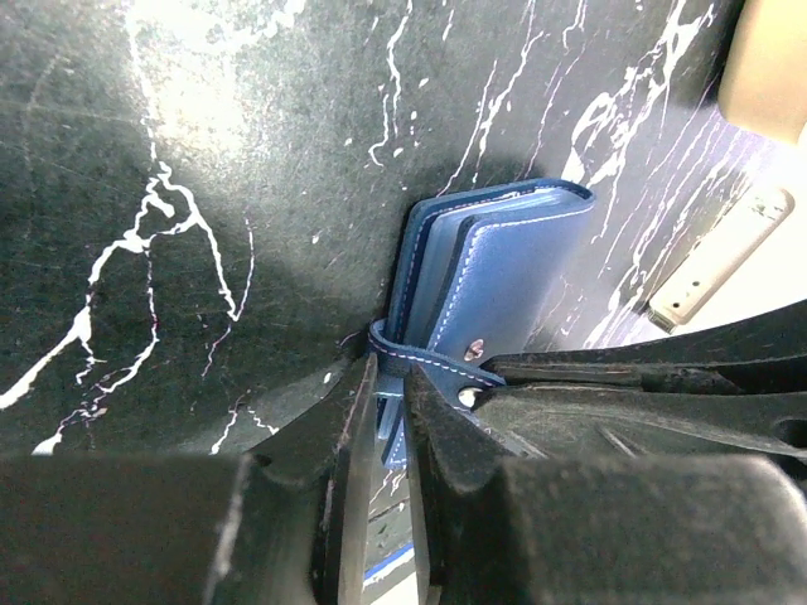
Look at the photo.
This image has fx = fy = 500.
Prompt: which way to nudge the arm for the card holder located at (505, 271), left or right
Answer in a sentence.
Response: The card holder located at (505, 271) lies to the gripper's right.

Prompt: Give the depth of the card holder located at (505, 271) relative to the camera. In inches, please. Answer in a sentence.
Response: The picture puts the card holder located at (505, 271) at a depth of 6 in.

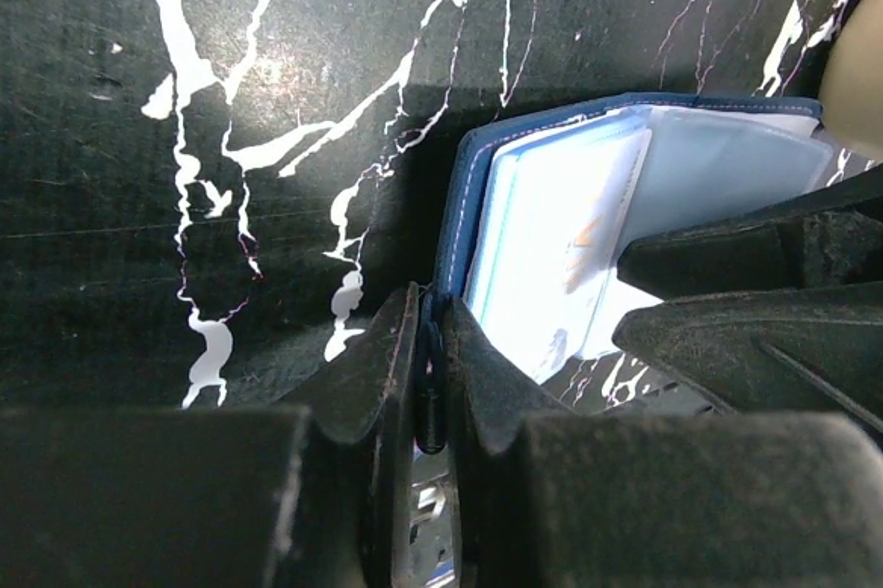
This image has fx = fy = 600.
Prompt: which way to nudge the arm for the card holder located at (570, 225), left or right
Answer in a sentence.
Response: The card holder located at (570, 225) lies to the gripper's right.

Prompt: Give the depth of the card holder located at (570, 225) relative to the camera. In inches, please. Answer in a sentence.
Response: The picture puts the card holder located at (570, 225) at a depth of 6 in.

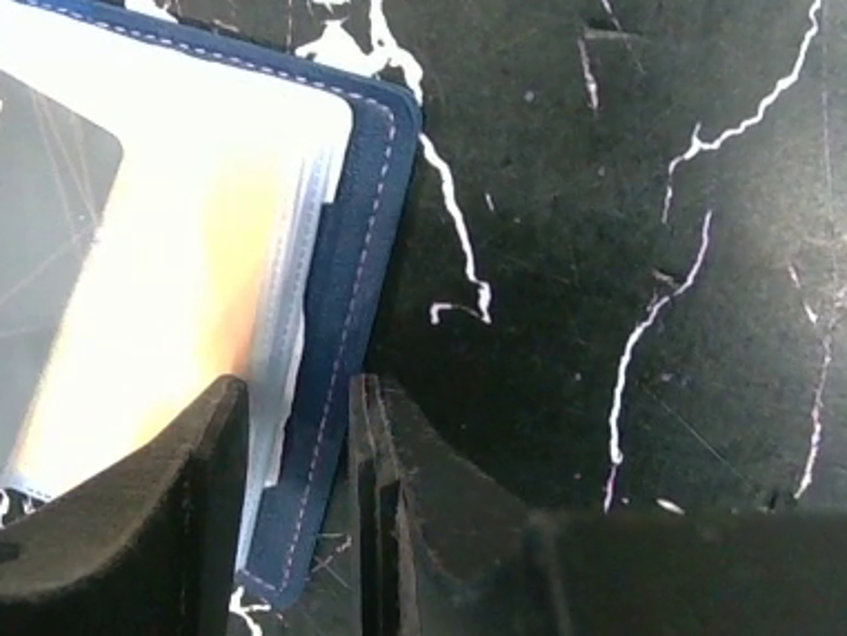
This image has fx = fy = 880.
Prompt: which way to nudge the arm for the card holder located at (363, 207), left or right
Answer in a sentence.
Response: The card holder located at (363, 207) lies to the gripper's right.

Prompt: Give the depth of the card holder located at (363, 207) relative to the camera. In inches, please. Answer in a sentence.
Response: The picture puts the card holder located at (363, 207) at a depth of 5 in.

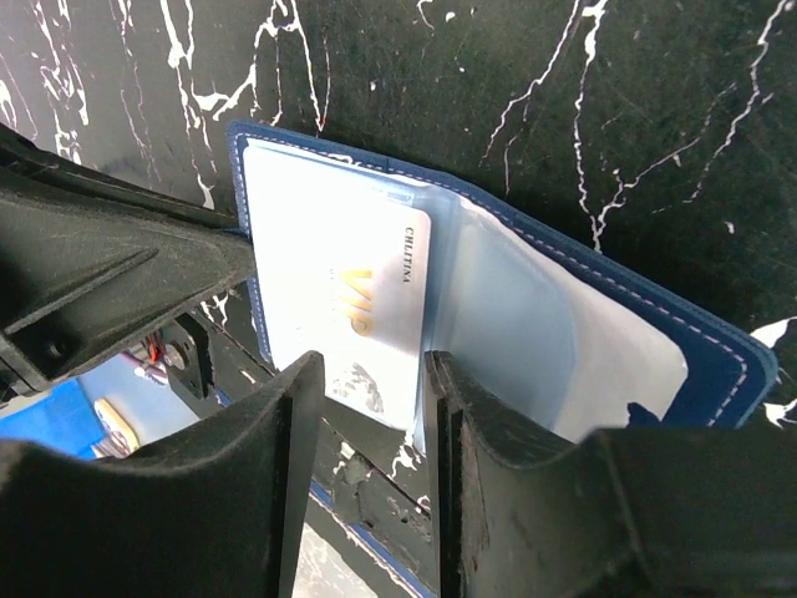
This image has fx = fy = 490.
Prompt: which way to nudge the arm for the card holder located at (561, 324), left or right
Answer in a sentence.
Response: The card holder located at (561, 324) lies to the gripper's right.

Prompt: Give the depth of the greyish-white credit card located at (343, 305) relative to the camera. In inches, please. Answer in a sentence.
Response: The picture puts the greyish-white credit card located at (343, 305) at a depth of 6 in.

